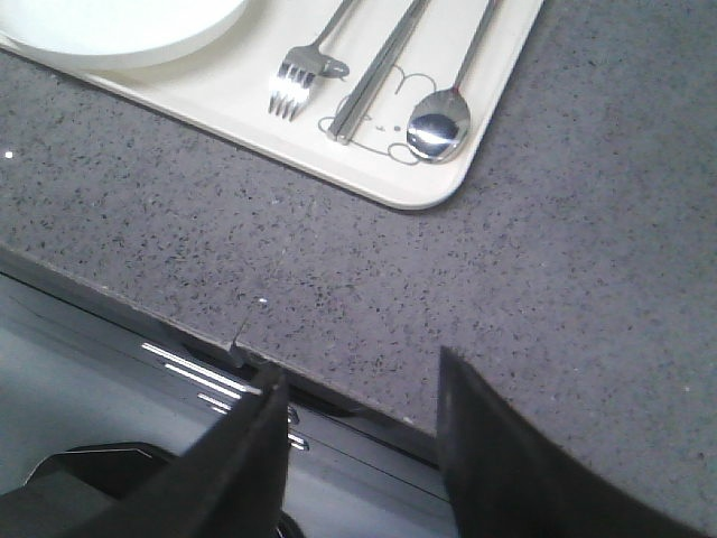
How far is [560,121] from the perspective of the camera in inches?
13.83

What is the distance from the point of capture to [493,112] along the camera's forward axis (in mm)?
343

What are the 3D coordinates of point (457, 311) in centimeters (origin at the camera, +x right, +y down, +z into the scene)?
(5.5, 2.9, 29.4)

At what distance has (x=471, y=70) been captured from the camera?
366 mm

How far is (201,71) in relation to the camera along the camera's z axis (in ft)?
1.166

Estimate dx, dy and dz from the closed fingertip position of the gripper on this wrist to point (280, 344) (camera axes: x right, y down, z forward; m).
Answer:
(-0.041, 0.013, 0.166)

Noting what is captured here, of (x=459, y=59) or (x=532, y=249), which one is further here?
(x=459, y=59)

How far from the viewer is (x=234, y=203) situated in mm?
317

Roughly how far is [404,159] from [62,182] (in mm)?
199

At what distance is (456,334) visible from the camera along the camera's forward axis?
0.288m

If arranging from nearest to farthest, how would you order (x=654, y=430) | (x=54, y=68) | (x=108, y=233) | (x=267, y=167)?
(x=654, y=430), (x=108, y=233), (x=267, y=167), (x=54, y=68)

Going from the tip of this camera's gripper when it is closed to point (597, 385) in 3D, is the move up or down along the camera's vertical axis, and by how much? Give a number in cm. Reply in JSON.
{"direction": "down", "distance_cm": 3.3}

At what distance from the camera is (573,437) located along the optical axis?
0.268 metres

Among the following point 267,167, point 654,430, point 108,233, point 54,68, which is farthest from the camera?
point 54,68

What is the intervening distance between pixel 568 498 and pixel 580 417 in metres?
0.227

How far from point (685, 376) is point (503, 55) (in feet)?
0.735

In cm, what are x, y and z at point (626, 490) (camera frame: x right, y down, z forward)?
(12.6, 10.9, 25.9)

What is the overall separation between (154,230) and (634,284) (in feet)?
0.874

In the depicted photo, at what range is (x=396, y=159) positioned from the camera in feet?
1.091

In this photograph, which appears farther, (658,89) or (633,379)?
(658,89)

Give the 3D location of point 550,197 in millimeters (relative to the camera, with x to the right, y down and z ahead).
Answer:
(115, -34, 326)

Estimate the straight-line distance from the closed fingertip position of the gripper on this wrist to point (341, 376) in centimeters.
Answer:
16.3

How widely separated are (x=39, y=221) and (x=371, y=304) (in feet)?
0.620

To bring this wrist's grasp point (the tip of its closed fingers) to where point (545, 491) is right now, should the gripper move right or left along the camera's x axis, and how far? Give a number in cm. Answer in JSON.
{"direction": "right", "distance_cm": 2.1}

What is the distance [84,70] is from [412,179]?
211 millimetres

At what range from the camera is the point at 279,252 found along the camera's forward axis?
305 mm

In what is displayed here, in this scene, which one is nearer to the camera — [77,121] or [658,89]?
[77,121]
